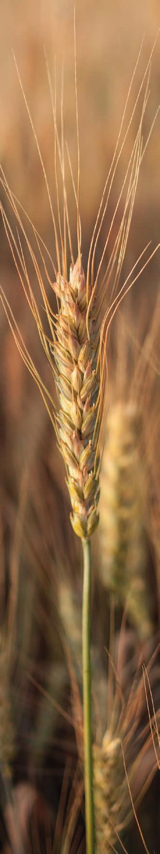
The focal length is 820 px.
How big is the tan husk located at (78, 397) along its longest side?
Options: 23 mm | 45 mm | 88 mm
88 mm
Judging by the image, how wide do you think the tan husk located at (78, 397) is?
12 mm
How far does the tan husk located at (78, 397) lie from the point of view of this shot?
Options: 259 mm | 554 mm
259 mm
